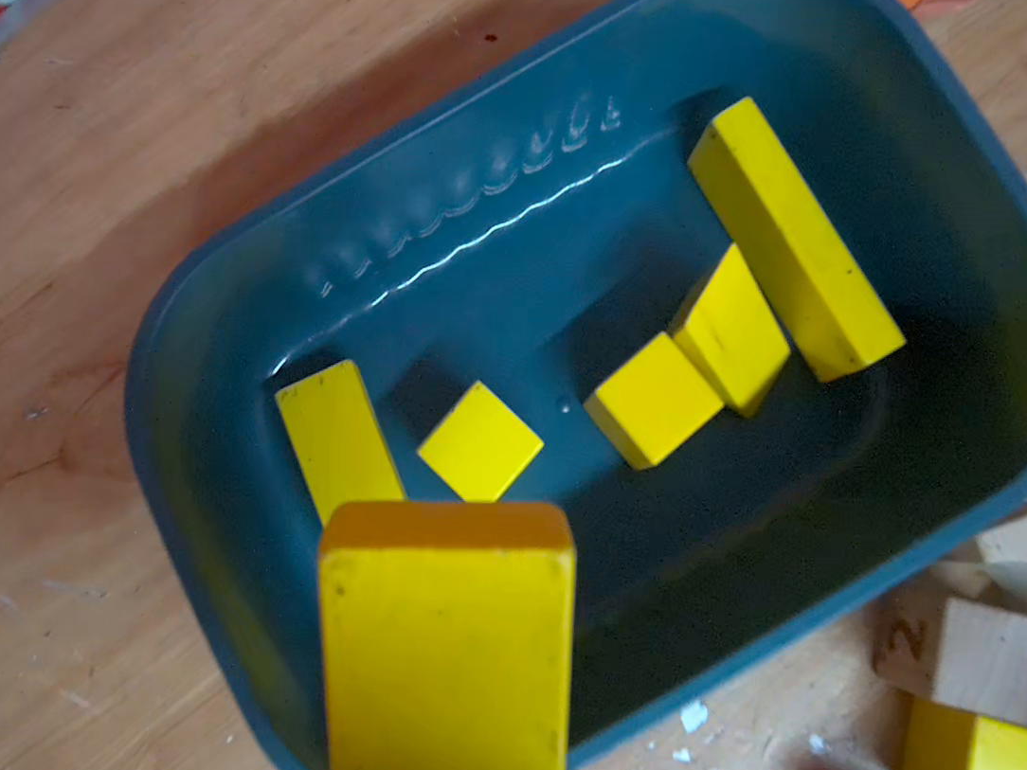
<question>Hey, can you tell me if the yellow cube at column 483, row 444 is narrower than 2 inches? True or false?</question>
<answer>True</answer>
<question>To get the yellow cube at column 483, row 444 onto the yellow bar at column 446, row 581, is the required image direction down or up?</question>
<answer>Down</answer>
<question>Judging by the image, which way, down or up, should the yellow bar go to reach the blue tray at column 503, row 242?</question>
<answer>Up</answer>
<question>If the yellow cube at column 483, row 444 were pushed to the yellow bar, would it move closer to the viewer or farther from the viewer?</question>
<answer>Closer</answer>
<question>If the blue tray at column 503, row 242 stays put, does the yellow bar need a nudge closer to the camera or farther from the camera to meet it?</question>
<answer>Farther</answer>
